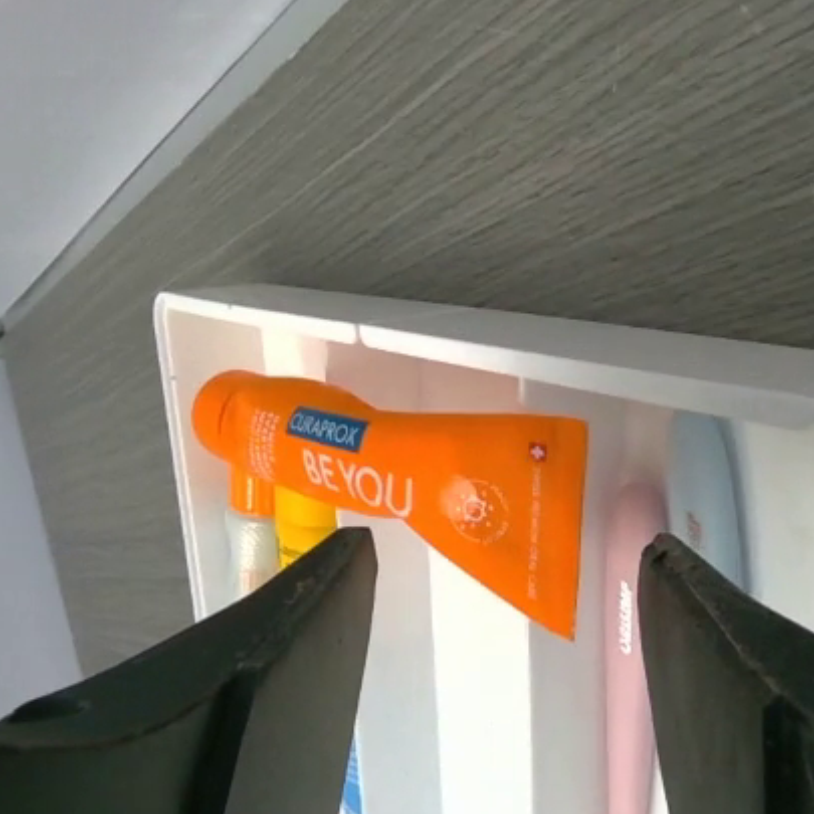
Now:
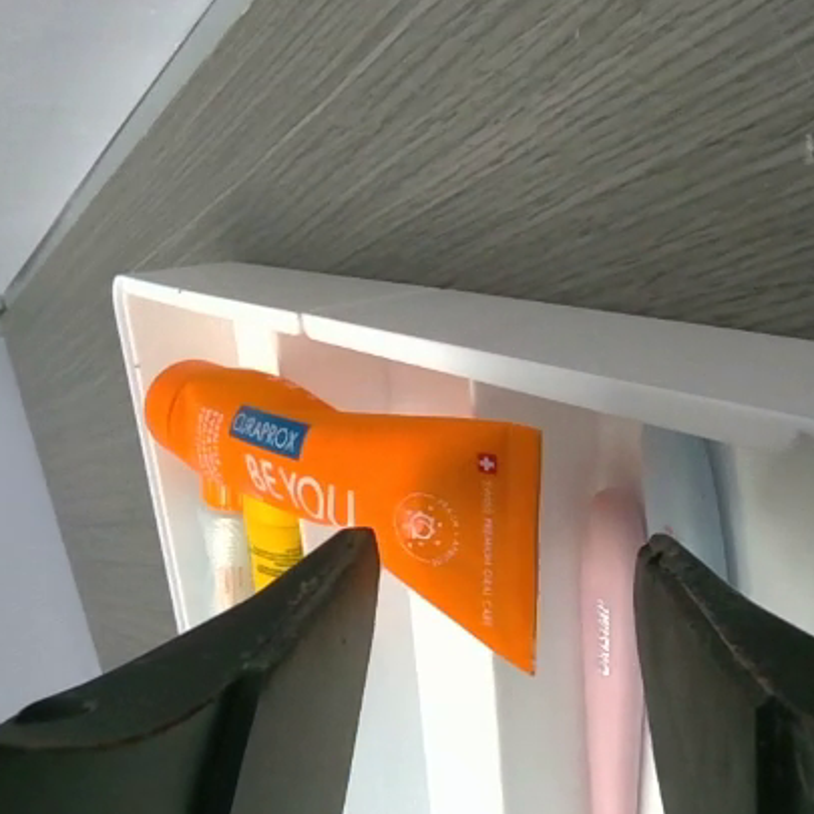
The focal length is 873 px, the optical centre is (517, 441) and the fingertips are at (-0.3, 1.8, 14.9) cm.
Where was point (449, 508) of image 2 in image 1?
[500, 493]
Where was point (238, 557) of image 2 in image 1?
[263, 559]
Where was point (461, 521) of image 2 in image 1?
[511, 504]
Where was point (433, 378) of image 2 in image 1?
[475, 382]
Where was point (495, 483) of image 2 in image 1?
[544, 469]
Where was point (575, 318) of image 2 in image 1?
[608, 331]
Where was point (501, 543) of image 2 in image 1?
[547, 523]
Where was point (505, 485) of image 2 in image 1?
[553, 471]
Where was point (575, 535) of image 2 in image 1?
[603, 522]
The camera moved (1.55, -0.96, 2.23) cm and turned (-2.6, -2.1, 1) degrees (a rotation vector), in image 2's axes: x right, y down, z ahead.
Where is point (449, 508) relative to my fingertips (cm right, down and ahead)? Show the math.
Match in image 1: (500, 493)
Lens distortion: small
Corrected for the turn = (500, 493) rotated by (2.6, 2.1, -1) degrees = (533, 453)
Shift in x = 533 - 449 = 84 px
Pixels from centre = 533 - 517 = 16 px
Depth = (focal length * move right - pixels from centre * move ahead) / shift = (873 * 1.55 - 16 * 2.23) / 84 = (1353.15 - 35.68) / 84 = 1317.47 / 84 = 15.7 cm
Right of the camera = (x - centre x) * depth / focal length = (449 - 517) * 15.7 / 873 = -1.2 cm
Down from the camera = (y - centre y) * depth / focal length = (508 - 441) * 15.7 / 873 = 1.2 cm
From the fingertips = (right, down, depth) - fingertips = (-1.2, 1.2, 15.7) - (-0.3, 1.8, 14.9) = (-0.9, -0.6, 0.8) cm
Between the fingers? maybe
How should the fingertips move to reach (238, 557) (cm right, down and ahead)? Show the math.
Match in image 1: (263, 559)
Lens distortion: small
Corrected for the turn = (263, 559) rotated by (2.6, 2.1, -1) degrees = (300, 522)
Shift in x = 300 - 238 = 62 px
Pixels from centre = 300 - 517 = -217 px
Depth = (focal length * move right - pixels from centre * move ahead) / shift = (873 * 1.55 - (-217) * 2.23) / 62 = (1353.15 - (-483.91)) / 62 = 1837.06 / 62 = 29.6 cm
Right of the camera = (x - centre x) * depth / focal length = (238 - 517) * 29.6 / 873 = -9.5 cm
Down from the camera = (y - centre y) * depth / focal length = (557 - 441) * 29.6 / 873 = 3.9 cm
From the fingertips = (right, down, depth) - fingertips = (-9.5, 3.9, 29.6) - (-0.3, 1.8, 14.9) = (-9.2, 2.1, 14.7) cm
Between the fingers? no
